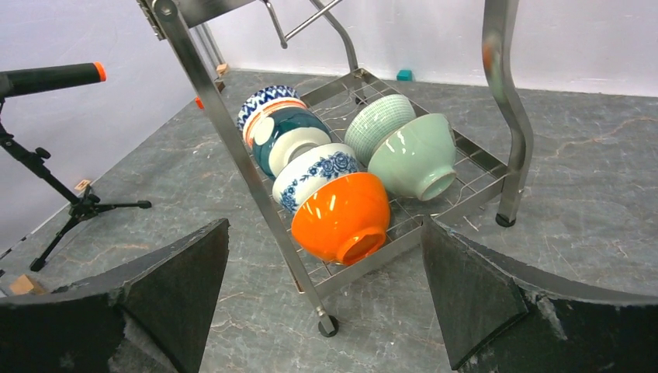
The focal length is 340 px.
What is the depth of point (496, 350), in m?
0.083
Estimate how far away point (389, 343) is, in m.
0.360
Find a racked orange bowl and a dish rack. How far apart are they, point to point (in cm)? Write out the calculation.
Racked orange bowl: pixel (341, 219), depth ≈ 32.9 cm
Dish rack: pixel (348, 97), depth ≈ 71.2 cm
Difference in the image plane ≈ 22.4 cm
Depth difference = 71.2 − 32.9 = 38.3 cm
Straight-line distance = √(difference in the image plane² + depth difference²) = √(22.4² + 38.3²) = 44.4 cm
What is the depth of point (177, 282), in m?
0.097
